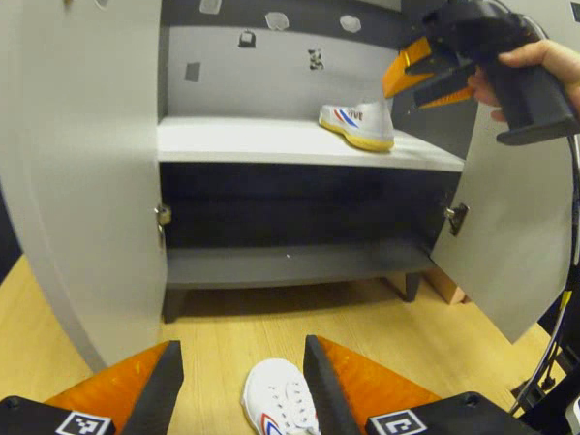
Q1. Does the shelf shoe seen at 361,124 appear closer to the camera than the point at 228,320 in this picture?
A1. yes

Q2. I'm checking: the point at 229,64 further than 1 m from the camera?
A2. no

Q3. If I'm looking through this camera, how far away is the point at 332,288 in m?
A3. ~0.604 m

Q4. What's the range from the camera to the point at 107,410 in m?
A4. ~0.075 m

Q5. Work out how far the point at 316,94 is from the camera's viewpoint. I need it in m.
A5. ~0.629 m

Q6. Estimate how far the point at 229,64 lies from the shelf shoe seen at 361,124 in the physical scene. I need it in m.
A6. ~0.311 m

